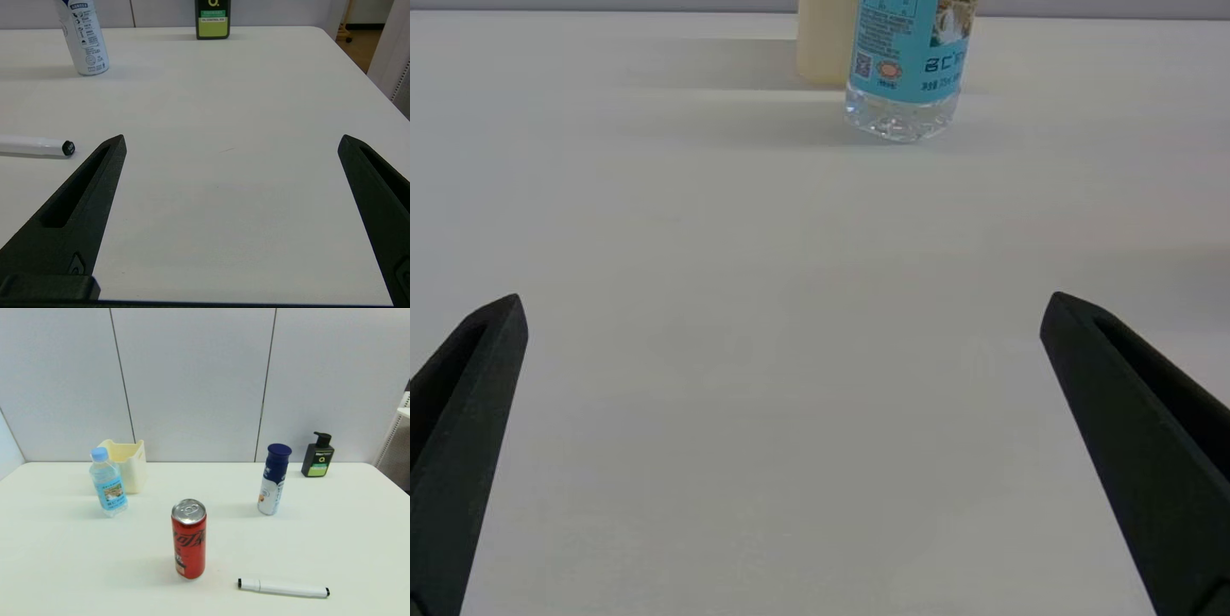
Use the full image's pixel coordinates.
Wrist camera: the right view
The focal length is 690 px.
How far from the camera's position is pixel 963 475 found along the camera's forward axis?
220 millimetres

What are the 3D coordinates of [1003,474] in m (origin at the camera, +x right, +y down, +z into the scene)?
(0.057, 0.053, 0.222)

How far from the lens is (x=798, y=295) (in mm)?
288

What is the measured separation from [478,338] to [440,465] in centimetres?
2.9

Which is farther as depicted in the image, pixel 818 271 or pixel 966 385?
pixel 818 271

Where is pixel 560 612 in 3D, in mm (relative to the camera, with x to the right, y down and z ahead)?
(-69, 81, 171)

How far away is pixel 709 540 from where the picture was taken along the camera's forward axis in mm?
193

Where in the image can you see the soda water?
[912, 51]

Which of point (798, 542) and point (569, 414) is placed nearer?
point (798, 542)

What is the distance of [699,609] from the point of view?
176 mm

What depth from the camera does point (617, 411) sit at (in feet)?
0.751

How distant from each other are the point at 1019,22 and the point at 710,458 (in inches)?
20.76

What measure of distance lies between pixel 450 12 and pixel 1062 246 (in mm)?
538

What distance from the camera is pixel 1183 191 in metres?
0.384

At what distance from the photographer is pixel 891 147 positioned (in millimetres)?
406

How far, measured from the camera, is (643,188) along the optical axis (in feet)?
1.149

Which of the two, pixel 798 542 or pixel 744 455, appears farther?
pixel 744 455

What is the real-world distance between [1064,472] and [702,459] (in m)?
0.116
